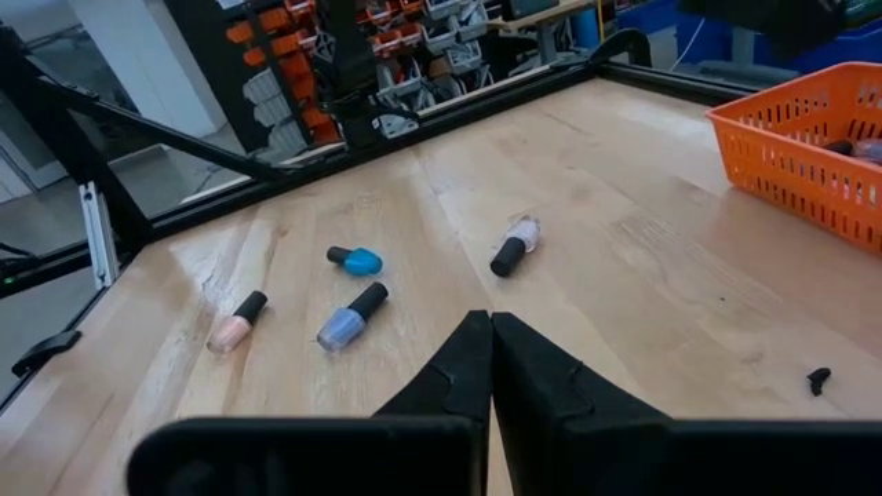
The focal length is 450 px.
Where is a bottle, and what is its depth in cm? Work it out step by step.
Pixel: (347, 323)
Opposite edges: (322, 347), (384, 286)
Span in pixels = √((384 − 322)² + (347 − 286)²) = 87 px
Real span ≈ 6.4 cm
Depth = focal length × real span / span in pixels = 450 × 6.4 / 87 = 33.1 cm
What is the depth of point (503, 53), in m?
2.951
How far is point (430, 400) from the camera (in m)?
0.064
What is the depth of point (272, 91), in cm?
238.8
